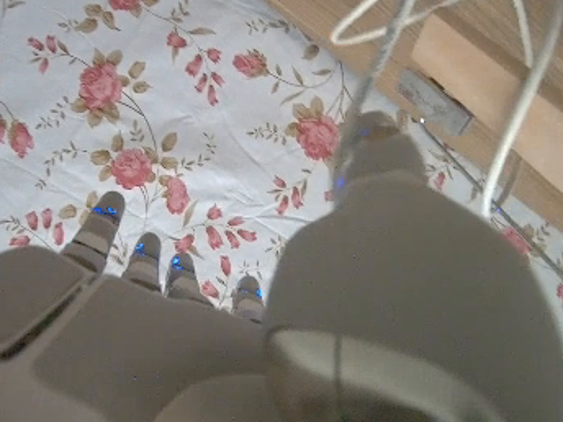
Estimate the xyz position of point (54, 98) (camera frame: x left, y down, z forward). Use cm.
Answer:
(28.6, -13.1, 42.0)

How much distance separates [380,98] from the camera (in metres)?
0.51

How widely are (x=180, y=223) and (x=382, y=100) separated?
0.987 ft

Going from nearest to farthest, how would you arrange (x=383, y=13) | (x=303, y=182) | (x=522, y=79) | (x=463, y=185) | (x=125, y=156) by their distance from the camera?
(x=522, y=79) → (x=383, y=13) → (x=125, y=156) → (x=303, y=182) → (x=463, y=185)

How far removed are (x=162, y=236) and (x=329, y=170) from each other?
227 millimetres

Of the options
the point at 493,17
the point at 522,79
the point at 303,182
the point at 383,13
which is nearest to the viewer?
the point at 522,79

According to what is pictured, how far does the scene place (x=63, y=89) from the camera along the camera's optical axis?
0.42m

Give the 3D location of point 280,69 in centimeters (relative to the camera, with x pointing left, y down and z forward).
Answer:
(0.6, -17.1, 48.6)

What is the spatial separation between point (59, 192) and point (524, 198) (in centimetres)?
59.3

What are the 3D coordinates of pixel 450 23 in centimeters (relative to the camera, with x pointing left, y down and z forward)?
(-9.1, -9.6, 22.4)

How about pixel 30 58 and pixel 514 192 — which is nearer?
pixel 30 58

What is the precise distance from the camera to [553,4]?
0.30m

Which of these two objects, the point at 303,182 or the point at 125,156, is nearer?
the point at 125,156

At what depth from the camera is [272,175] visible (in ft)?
1.55

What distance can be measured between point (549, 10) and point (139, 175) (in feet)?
1.33

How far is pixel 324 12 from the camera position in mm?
432

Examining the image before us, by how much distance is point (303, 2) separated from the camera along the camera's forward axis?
434 millimetres

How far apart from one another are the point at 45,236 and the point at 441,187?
509mm

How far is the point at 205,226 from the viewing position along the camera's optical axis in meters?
0.45

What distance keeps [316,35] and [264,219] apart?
22.3 cm

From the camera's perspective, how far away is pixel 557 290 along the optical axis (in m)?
0.54

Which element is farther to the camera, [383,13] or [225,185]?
[225,185]

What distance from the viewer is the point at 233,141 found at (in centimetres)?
46.4
